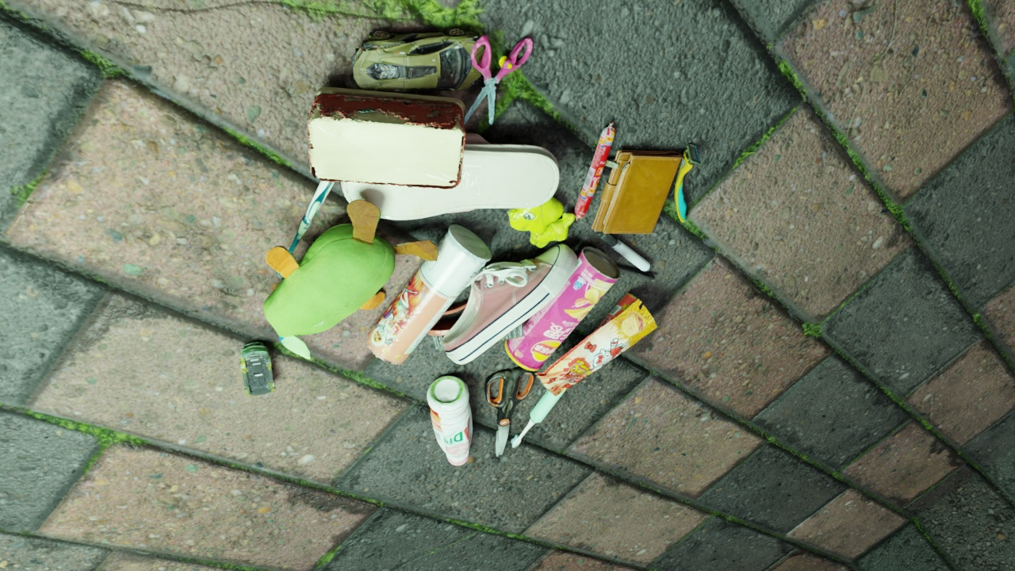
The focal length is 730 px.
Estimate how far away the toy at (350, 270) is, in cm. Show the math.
Opposite edges: (286, 348), (428, 240)
True span across the view ≈ 23.1 cm
Apparent span = √((428 - 286)² + (348 - 240)²) = 178 px
Depth = focal length · true span / apparent span = 730 · 23.1 / 178 = 94.7 cm
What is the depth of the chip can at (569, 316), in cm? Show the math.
Opposite edges: (607, 254), (515, 364)
True span across the view ≈ 22.0 cm
Apparent span = √((607 - 515)² + (364 - 254)²) = 143 px
Depth = focal length · true span / apparent span = 730 · 22.0 / 143 = 112.3 cm
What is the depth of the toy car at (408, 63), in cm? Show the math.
Opposite edges: (352, 76), (478, 72)
True span across the view ≈ 14.2 cm
Apparent span = √((478 - 352)² + (76 - 72)²) = 126 px
Depth = focal length · true span / apparent span = 730 · 14.2 / 126 = 82.3 cm
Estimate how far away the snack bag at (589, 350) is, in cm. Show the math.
Opposite edges: (542, 385), (646, 308)
True span across the view ≈ 21.1 cm
Apparent span = √((646 - 542)² + (385 - 308)²) = 129 px
Depth = focal length · true span / apparent span = 730 · 21.1 / 129 = 119.4 cm
